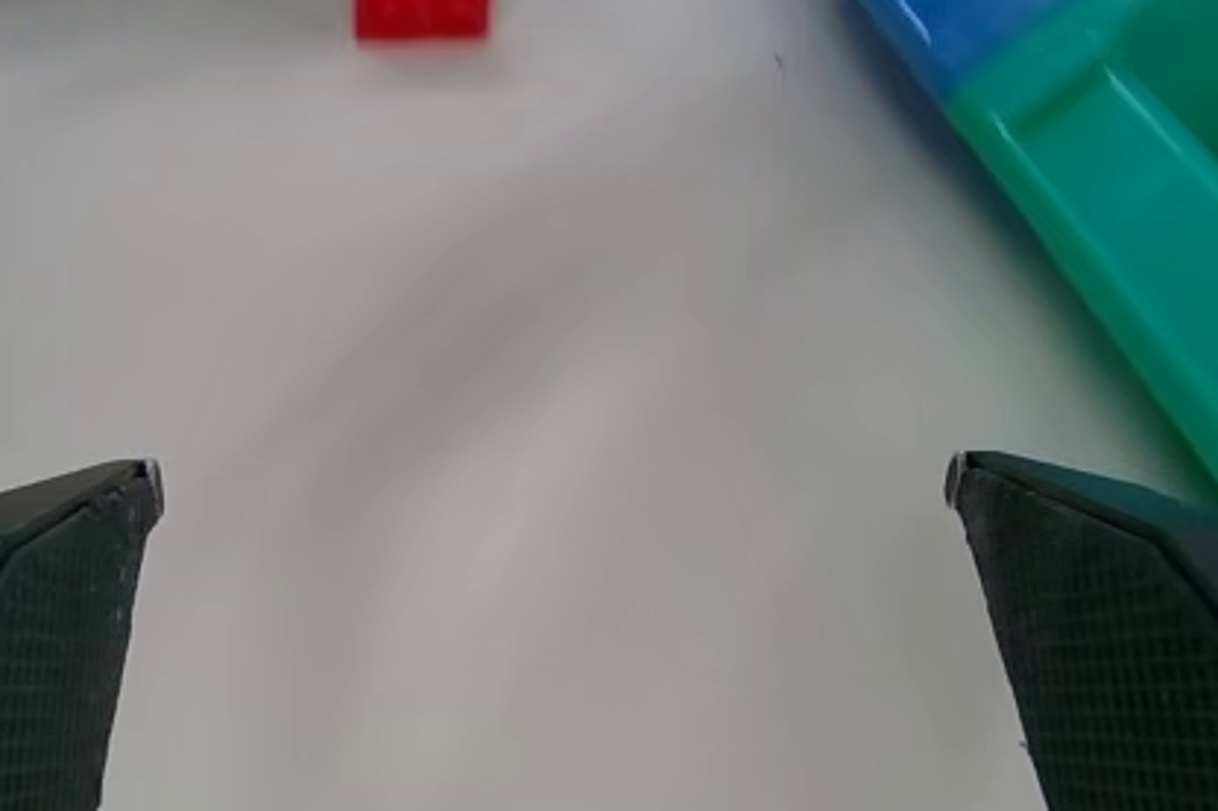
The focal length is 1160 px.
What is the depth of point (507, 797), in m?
0.162
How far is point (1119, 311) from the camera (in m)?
0.191
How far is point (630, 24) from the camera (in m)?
0.285
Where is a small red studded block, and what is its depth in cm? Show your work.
Pixel: (402, 1)
Opposite edges: (355, 1), (493, 1)
Size in the image = 493 − 355 = 138 px
Actual size ≈ 3.1 cm
Distance = focal length × actual size / size in the image = 1160 × 3.1 / 138 = 26.1 cm
